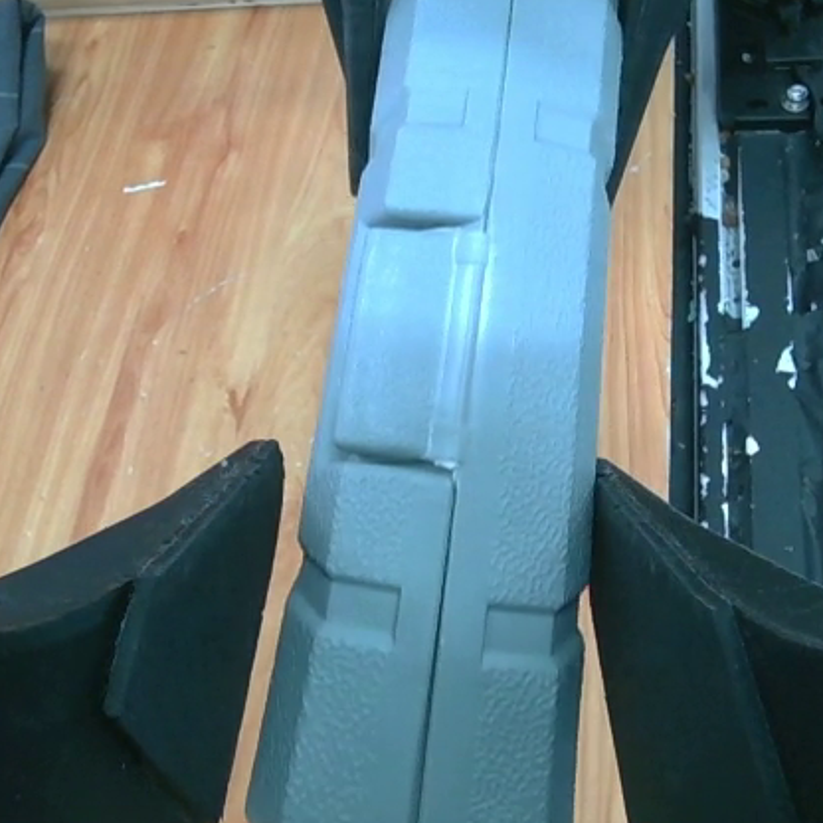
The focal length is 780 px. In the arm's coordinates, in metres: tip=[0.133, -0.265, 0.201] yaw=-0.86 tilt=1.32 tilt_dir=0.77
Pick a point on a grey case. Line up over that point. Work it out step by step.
Grey case: at (424, 713)
Spot straight below the gripper: (425, 465)
Offset right in the picture: about 0.005 m
Offset up in the picture: about -0.044 m
Picture right, in the arm's axes = (cos(yaw), sin(yaw)) = (cos(-0.86), sin(-0.86)) = (0.652, -0.758)
Picture up, in the arm's axes = (-sin(yaw), cos(yaw)) = (0.758, 0.652)
Move = offset right * picture right + offset up * picture up = 0.005 * (0.652, -0.758) + (-0.044) * (0.758, 0.652) = (-0.030, -0.032) m
Target = tip + move = (0.133, -0.265) + (-0.030, -0.032) = (0.103, -0.297) m
Distance to move = sqrt((-0.030)^2 + (-0.032)^2) = 0.044 m
Already lined up (within 0.02 m)? 0.044 >= 0.02, so no
